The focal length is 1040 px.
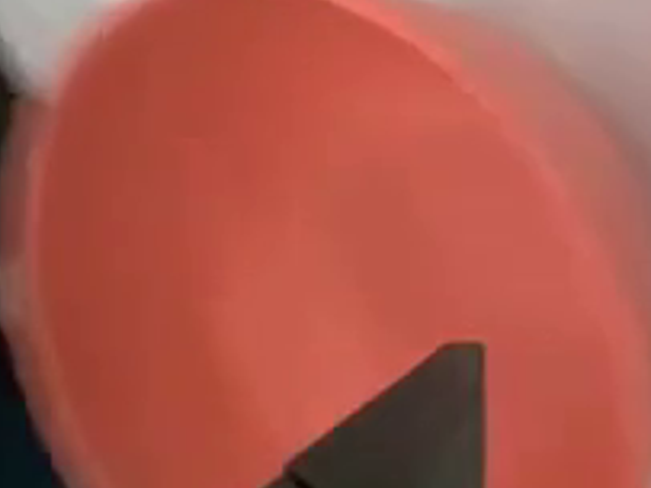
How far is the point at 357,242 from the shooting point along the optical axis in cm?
25.6

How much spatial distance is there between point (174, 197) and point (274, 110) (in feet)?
0.100

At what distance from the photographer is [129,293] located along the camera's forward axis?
0.833 ft

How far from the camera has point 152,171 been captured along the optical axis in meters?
0.244

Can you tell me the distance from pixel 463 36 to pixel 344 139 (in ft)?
0.216

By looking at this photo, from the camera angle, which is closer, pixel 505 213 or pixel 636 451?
pixel 636 451

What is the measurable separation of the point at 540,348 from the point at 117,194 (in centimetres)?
10.0

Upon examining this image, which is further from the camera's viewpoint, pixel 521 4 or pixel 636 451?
pixel 521 4

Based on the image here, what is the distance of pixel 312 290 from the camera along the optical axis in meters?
0.265

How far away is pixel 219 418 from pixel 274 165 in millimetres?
64

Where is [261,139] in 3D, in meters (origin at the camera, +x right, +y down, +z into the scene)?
(-0.014, -0.025, 0.250)

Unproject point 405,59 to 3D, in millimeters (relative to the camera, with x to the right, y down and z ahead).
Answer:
(18, -41, 231)

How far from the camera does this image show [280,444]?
0.266m

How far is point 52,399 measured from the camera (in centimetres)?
25.4

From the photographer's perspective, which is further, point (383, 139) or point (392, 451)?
point (383, 139)

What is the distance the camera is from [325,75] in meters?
0.238

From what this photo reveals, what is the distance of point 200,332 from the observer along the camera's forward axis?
0.864ft

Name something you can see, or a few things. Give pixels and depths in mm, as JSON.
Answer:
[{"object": "red bowl", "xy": [319, 303], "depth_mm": 265}]
